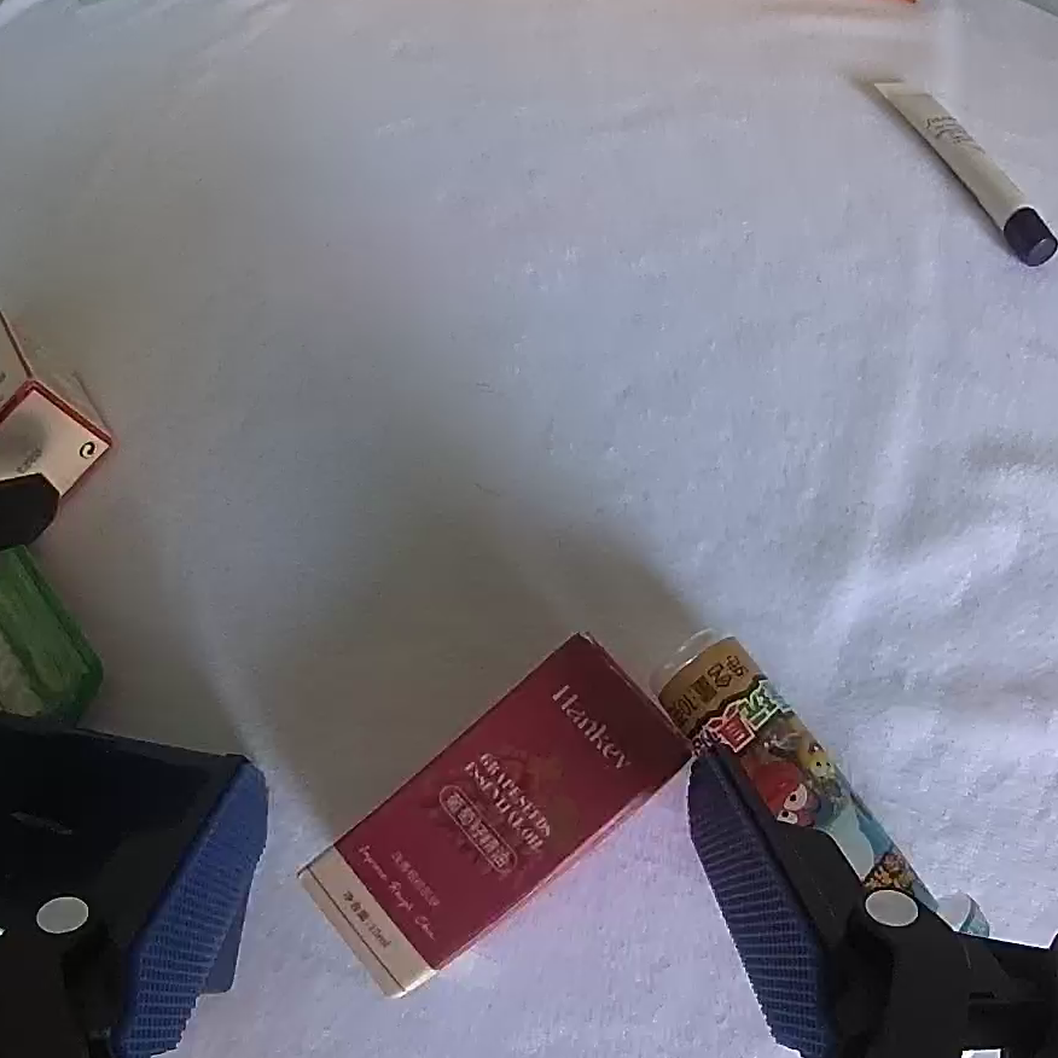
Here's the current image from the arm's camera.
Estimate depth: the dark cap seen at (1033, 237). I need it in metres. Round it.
0.14
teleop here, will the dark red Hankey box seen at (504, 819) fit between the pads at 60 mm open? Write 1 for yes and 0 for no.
1
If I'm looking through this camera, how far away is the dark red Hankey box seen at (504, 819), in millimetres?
114
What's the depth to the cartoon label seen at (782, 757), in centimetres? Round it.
11
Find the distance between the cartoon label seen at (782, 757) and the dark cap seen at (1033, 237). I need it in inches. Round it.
6
